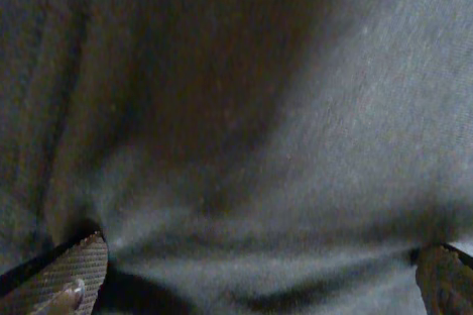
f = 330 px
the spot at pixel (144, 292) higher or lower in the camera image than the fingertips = lower
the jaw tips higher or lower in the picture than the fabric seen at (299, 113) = lower
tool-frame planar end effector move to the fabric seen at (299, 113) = right by 1.0 centimetres, up by 4.1 centimetres
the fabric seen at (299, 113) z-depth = 8.1 centimetres
